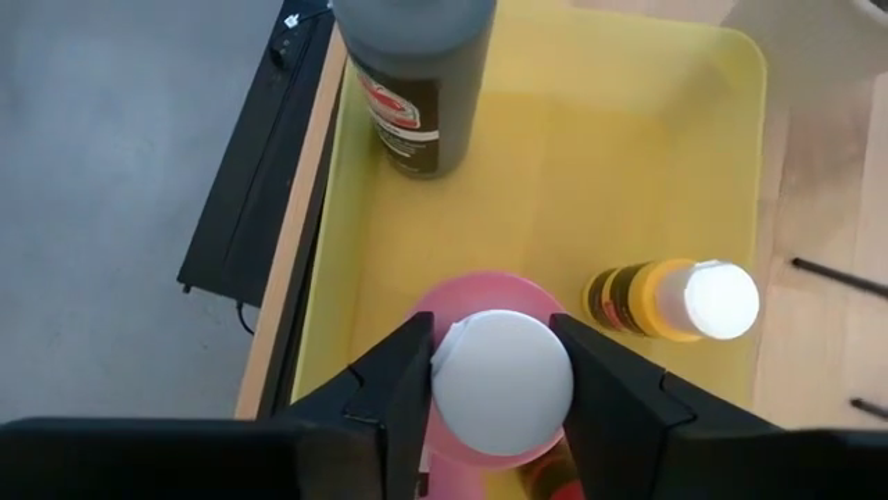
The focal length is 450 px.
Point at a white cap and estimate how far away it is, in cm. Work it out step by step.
Location: (501, 361)
Endpoints: (502, 310), (502, 454)
Size in pixels = 454 - 310 = 144 px
True size ~ 2.7 cm
Depth = focal length * true size / size in pixels = 450 * 2.7 / 144 = 8.4 cm
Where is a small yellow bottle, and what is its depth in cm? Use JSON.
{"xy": [676, 299], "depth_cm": 15.0}
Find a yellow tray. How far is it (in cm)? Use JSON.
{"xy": [605, 179], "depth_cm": 25.1}
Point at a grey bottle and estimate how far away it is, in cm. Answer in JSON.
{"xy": [414, 39], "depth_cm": 11.8}
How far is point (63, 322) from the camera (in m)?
1.01
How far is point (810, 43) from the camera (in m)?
0.18
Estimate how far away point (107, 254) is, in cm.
102.1
